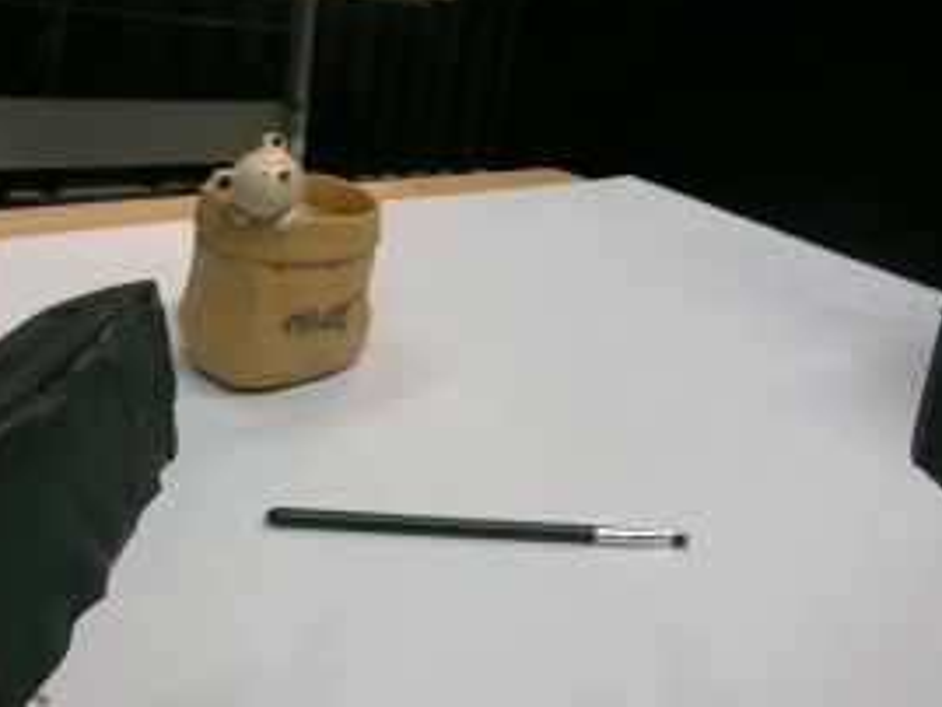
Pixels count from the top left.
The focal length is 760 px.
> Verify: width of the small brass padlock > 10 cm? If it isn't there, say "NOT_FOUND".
NOT_FOUND
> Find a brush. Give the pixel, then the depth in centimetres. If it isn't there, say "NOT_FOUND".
(474, 530), 26.2 cm
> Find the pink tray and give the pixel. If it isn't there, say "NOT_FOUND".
NOT_FOUND
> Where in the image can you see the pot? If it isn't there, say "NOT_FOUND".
(278, 288)
